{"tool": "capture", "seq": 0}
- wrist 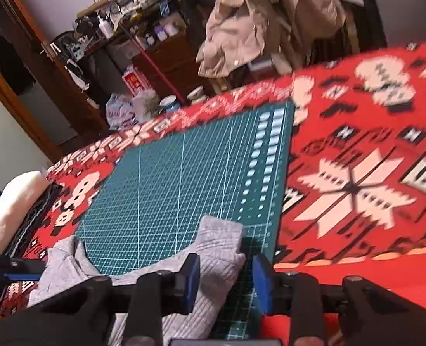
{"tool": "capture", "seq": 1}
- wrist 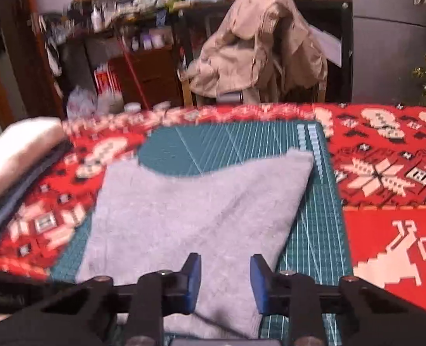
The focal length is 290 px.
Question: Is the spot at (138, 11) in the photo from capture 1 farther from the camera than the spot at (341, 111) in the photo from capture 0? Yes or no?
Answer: yes

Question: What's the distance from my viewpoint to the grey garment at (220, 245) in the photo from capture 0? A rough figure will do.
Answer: about 0.19 m

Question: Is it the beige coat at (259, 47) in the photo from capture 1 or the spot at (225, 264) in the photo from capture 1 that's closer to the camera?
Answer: the spot at (225, 264) in the photo from capture 1

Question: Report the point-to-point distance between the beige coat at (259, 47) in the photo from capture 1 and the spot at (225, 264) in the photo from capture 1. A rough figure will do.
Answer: about 0.95 m

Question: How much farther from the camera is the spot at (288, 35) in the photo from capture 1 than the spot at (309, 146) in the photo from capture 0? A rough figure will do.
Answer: 0.72 m

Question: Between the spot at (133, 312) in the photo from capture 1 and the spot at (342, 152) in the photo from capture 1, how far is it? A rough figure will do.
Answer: about 0.38 m

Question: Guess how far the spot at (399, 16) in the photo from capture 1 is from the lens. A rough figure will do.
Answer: about 1.13 m

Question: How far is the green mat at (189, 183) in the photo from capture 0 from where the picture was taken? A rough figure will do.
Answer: about 0.32 m

